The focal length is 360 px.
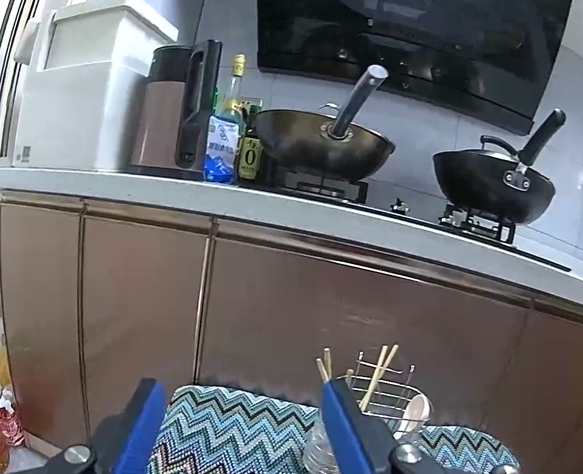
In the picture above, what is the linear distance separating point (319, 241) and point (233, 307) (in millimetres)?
175

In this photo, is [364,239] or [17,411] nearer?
[364,239]

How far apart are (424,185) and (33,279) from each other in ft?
3.596

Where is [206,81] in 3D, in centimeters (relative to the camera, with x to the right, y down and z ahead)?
(-13.4, -26.7, 55.1)

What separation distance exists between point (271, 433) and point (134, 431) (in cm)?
47.0

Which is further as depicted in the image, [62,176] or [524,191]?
[524,191]

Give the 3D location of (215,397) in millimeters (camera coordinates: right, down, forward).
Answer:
(-122, 265, 538)

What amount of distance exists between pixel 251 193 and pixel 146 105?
10.84 inches

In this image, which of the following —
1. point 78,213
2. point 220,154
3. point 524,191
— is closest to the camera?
point 78,213

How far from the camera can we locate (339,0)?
2.473ft

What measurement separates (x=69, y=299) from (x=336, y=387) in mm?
672

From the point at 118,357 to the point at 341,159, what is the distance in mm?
606

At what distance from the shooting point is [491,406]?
1.793ft

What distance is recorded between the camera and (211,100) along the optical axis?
0.560 metres

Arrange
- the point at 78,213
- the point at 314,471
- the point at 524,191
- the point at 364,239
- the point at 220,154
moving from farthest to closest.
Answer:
the point at 220,154 → the point at 524,191 → the point at 78,213 → the point at 364,239 → the point at 314,471

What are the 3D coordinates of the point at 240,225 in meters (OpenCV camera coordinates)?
(-0.079, -0.018, 0.548)

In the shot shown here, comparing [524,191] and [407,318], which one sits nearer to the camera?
[407,318]

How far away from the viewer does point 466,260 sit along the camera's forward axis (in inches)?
20.14

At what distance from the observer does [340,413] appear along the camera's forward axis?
9.4cm

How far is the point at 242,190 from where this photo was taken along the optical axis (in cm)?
53.9

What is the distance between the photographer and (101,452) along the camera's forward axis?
0.214 ft

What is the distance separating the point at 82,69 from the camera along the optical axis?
1.771ft

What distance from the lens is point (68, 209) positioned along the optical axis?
1.887ft
